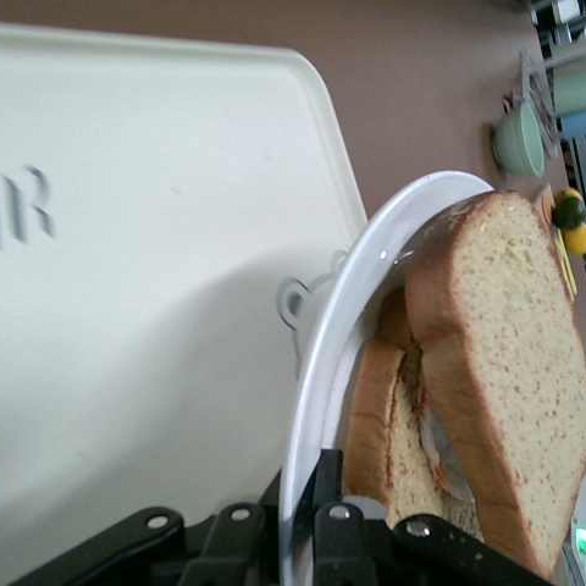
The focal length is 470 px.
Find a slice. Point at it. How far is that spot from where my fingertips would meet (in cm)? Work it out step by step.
Where the fingertips would meet: at (310, 477), depth ≈ 16.4 cm
Slice: at (491, 314), depth ≈ 17.3 cm
Ahead = object depth - fingertip depth = 17.3 - 16.4 = 0.9 cm
Right of the fingertips ≈ 6.6 cm
Down from the fingertips ≈ -5.7 cm
Straight-line distance = sqrt(ahead^2 + right^2 + down^2) = sqrt(0.9^2 + 6.6^2 + (-5.7)^2) = 8.8 cm
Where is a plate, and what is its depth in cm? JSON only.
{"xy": [372, 271], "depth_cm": 16.8}
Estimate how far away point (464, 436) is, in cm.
17.0
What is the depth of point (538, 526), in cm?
17.8
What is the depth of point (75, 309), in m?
0.211
